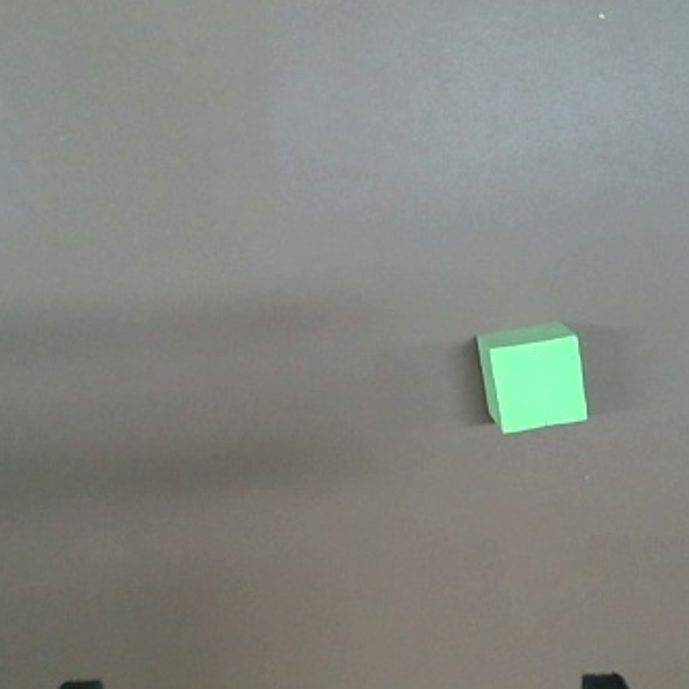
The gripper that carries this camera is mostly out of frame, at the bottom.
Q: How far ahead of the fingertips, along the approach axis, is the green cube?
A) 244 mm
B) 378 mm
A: B
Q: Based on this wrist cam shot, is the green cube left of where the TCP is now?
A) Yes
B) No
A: B
